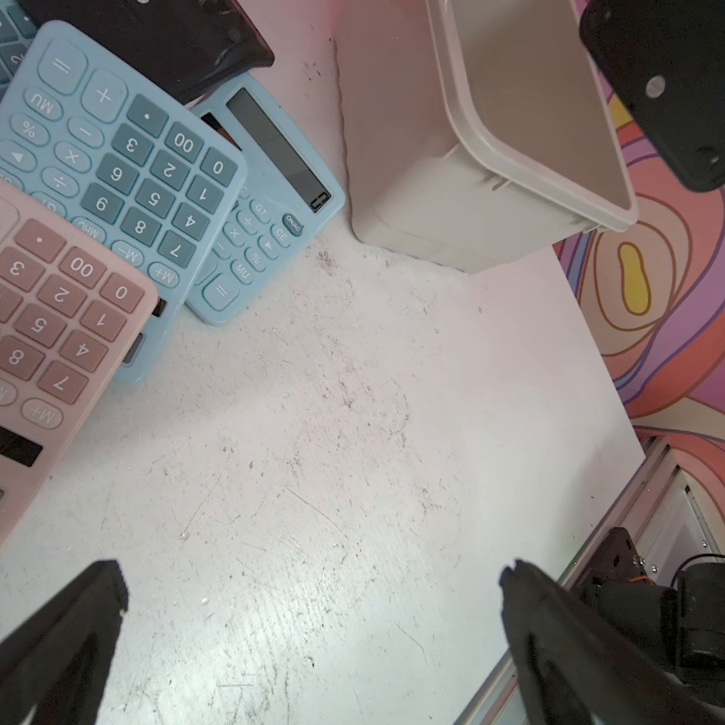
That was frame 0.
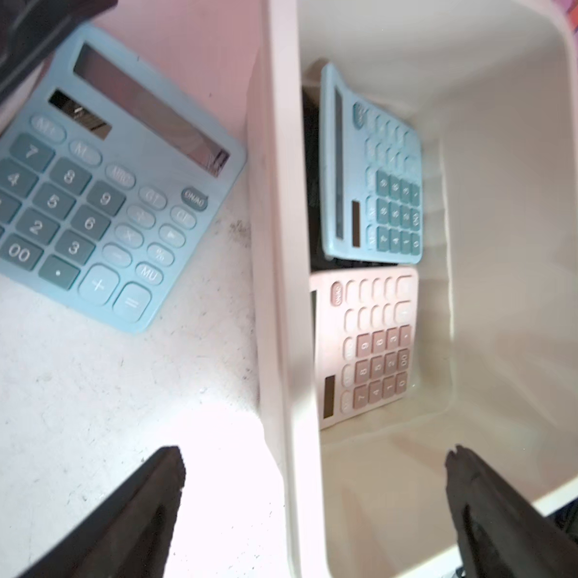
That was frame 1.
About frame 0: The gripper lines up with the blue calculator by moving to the left.
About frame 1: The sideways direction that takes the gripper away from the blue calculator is right.
